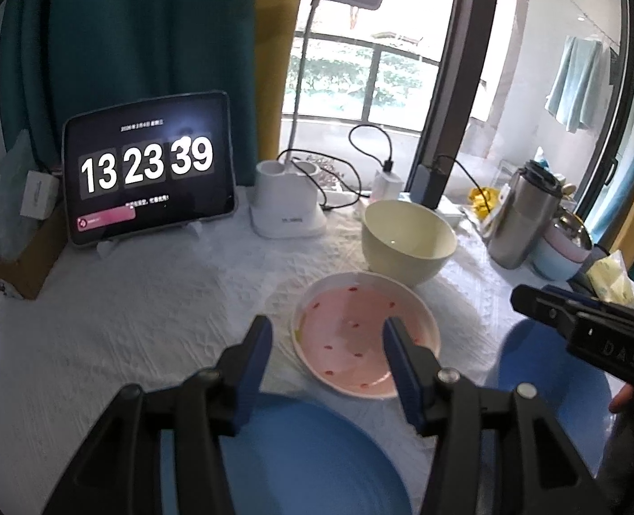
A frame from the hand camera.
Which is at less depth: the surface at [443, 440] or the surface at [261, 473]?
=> the surface at [443, 440]
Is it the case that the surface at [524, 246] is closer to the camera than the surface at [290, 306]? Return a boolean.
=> false
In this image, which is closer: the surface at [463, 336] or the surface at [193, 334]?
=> the surface at [193, 334]
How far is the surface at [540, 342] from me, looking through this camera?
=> about 0.192 m
